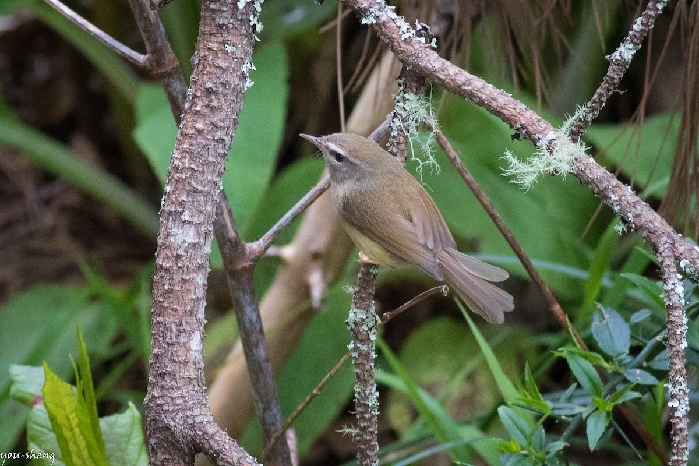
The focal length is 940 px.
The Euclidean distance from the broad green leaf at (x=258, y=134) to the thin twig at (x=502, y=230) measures 0.290 m.
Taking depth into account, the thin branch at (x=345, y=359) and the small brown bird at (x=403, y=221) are 0.107 m apart.
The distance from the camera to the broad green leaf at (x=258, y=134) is 0.650 m.
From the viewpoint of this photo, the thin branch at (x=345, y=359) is 0.381 m away.
